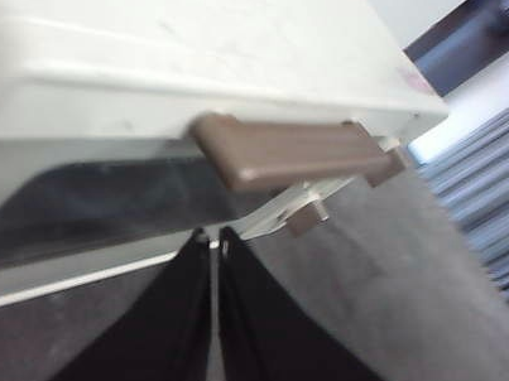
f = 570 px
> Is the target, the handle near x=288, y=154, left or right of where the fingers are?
right
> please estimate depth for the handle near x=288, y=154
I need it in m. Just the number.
0.211
